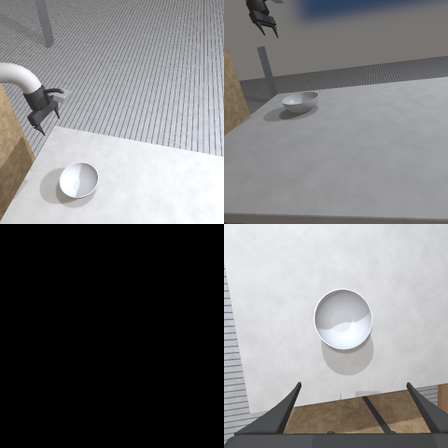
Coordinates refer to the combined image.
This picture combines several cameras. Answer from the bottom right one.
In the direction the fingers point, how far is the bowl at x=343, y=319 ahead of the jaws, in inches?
13.5
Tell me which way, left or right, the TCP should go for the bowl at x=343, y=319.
left
